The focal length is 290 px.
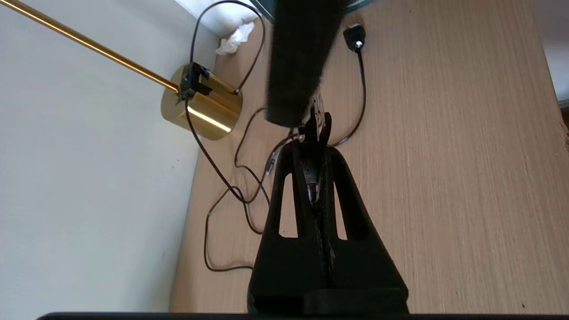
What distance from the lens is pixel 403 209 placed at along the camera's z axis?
33.0 centimetres

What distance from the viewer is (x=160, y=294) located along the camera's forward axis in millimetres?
496

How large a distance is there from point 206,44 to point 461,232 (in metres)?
0.616

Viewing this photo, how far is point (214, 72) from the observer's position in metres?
0.659

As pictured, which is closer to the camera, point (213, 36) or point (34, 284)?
point (34, 284)

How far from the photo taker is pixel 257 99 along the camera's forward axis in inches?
21.23

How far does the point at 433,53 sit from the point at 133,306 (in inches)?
22.78

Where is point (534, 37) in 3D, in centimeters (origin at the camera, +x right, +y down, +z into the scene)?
(26.0, -13.1, 30.1)

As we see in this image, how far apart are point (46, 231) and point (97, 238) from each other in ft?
0.211

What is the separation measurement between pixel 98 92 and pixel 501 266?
1.917ft

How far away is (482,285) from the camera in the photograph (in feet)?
0.890

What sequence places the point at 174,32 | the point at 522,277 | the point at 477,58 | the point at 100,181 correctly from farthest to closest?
the point at 174,32 > the point at 100,181 > the point at 477,58 > the point at 522,277

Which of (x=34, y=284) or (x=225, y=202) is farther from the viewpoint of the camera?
(x=225, y=202)

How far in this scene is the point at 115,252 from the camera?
1.476ft

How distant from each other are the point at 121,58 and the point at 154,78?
5.6 centimetres

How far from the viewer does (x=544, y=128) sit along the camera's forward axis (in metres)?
0.273

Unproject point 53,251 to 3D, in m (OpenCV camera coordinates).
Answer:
(-0.318, 0.122, 0.391)

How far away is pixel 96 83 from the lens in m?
0.467

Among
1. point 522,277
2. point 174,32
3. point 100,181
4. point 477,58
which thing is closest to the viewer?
point 522,277

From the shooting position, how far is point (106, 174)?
0.457m

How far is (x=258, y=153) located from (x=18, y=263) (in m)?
0.350

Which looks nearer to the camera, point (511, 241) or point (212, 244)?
point (511, 241)

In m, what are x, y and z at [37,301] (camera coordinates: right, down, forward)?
(-0.322, 0.180, 0.370)
